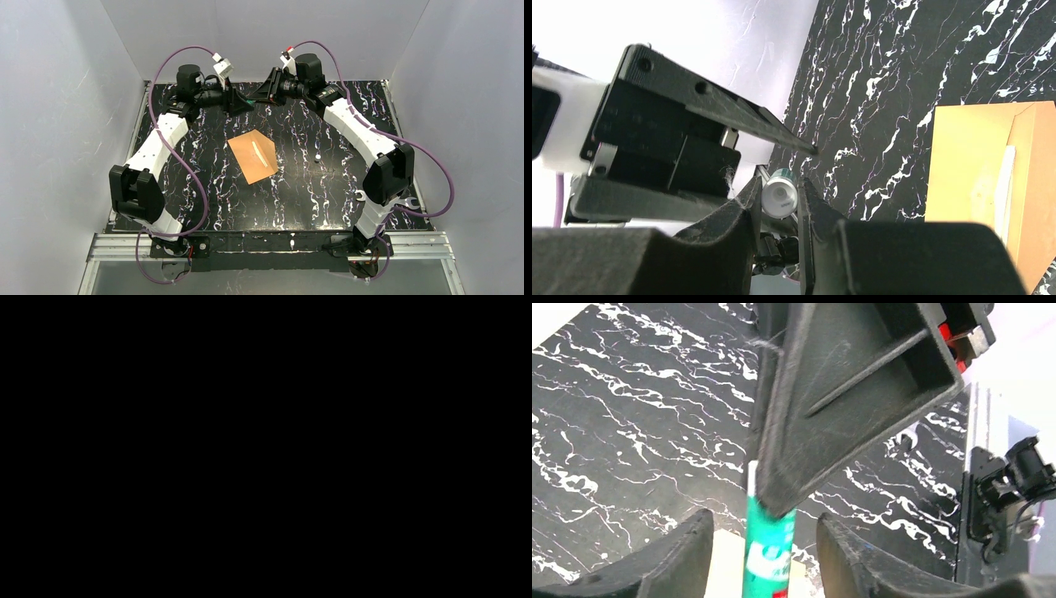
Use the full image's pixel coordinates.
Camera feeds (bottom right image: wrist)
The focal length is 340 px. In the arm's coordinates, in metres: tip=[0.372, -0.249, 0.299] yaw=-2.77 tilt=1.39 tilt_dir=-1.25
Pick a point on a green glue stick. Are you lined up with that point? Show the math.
Green glue stick: pixel (767, 570)
Spot straight below the gripper: (763, 516)
Error right in the picture ~ -0.002 m
Error up in the picture ~ -0.027 m
Picture right, in the arm's axes = (cos(yaw), sin(yaw)) = (cos(-2.77), sin(-2.77)) = (-0.932, -0.363)
Picture up, in the arm's axes = (-sin(yaw), cos(yaw)) = (0.363, -0.932)
Move = error right * picture right + error up * picture up = -0.002 * (-0.932, -0.363) + (-0.027) * (0.363, -0.932) = (-0.008, 0.026) m
New position = tip + move = (0.372, -0.249) + (-0.008, 0.026) = (0.364, -0.223) m
Length of the move = sqrt((-0.008)**2 + 0.026**2) = 0.027 m
Lined up (within 0.02 m)? 0.027 >= 0.02, so no
